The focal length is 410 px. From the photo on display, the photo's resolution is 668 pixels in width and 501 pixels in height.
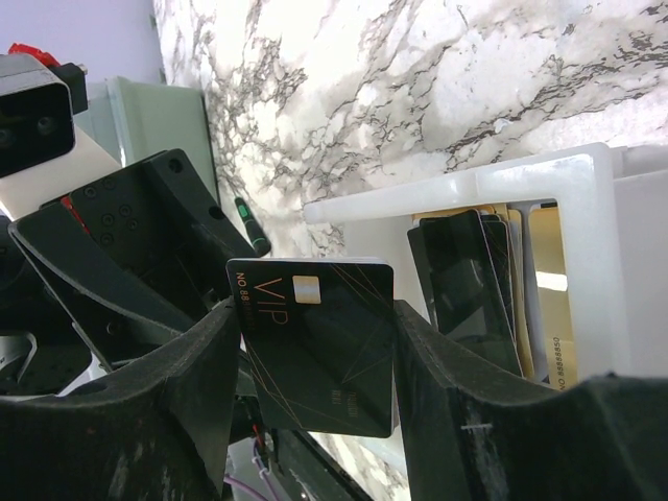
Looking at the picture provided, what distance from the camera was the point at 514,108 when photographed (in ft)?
0.596

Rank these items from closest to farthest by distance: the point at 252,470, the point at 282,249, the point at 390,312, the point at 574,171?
the point at 574,171 → the point at 390,312 → the point at 282,249 → the point at 252,470

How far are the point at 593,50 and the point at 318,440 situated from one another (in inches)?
17.53

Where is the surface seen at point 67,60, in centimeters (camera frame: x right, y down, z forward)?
(-48.9, -35.0, 73.1)

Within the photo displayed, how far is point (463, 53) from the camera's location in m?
0.199

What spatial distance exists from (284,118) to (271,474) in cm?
56.6

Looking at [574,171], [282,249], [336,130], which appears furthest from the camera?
[282,249]

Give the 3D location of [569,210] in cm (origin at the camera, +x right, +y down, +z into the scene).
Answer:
(5.1, -1.0, 9.0)

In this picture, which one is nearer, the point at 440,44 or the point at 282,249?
the point at 440,44

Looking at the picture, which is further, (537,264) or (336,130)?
(336,130)

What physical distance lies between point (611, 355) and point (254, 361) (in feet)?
0.366

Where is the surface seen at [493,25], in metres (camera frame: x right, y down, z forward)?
(0.070, -0.103, 0.182)

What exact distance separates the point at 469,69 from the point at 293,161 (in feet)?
0.682

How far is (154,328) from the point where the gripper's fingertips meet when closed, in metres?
0.083

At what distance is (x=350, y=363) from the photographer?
0.465 feet

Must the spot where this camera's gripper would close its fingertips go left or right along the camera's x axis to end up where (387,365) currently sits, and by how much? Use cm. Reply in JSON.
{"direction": "right", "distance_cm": 2.3}

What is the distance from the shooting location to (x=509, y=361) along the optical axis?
0.190 metres

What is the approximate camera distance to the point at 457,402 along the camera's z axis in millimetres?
66

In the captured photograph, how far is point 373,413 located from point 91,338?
0.133 meters

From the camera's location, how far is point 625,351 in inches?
3.40

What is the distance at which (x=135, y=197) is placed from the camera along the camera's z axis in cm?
20.9

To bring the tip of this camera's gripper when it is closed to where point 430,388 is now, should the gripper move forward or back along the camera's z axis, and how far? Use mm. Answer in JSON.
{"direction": "back", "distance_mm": 64}

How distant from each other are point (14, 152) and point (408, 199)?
0.172m

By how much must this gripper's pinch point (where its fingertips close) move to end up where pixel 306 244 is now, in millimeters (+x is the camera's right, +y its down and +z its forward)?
(-24, -28, 241)

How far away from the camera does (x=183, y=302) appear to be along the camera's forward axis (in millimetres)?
225

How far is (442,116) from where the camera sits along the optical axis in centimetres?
21.8

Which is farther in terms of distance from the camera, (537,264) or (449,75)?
(449,75)
